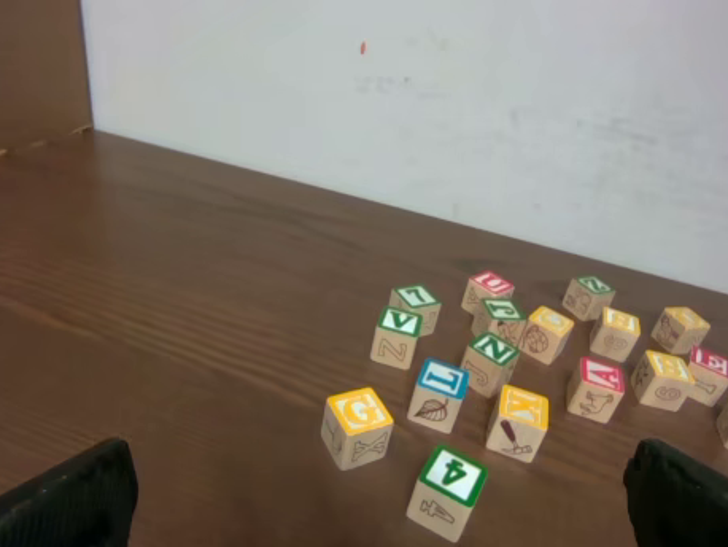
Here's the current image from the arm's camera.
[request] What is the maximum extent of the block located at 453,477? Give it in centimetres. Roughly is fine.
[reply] Approximately 4 cm.
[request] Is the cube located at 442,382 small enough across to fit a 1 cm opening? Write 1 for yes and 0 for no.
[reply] 0
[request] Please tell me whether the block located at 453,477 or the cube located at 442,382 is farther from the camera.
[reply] The cube.
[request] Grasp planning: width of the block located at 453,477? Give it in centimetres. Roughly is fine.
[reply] Approximately 3 cm.
